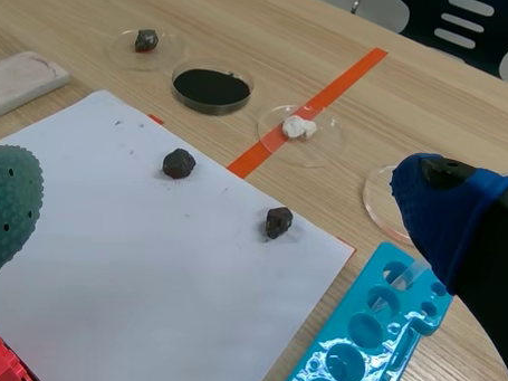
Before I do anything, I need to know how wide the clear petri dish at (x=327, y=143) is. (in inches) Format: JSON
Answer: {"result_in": 3.6}
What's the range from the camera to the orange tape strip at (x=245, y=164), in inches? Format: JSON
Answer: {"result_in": 16.1}
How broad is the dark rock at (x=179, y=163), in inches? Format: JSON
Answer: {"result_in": 1.0}
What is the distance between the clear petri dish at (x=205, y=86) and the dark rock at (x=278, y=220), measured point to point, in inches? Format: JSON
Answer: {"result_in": 7.9}
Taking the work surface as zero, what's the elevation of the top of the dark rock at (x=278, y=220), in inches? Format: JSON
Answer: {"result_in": 0.9}
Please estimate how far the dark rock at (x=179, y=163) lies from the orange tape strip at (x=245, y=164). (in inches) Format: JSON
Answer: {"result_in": 2.5}
